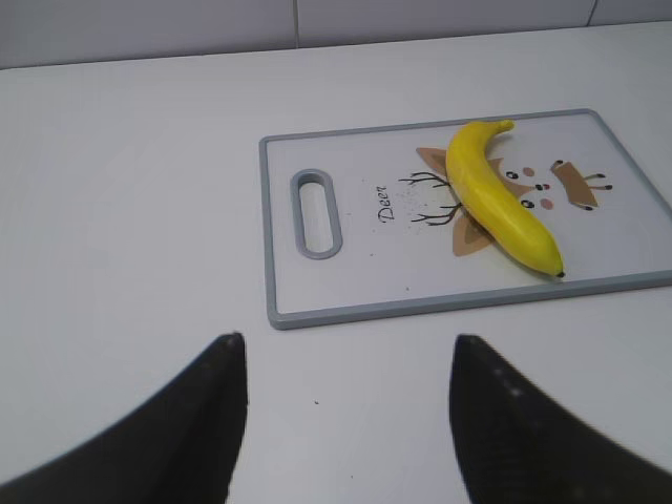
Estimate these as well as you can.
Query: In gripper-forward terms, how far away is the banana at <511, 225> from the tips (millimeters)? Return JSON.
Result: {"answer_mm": 290}
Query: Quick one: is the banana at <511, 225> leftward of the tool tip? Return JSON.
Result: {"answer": false}
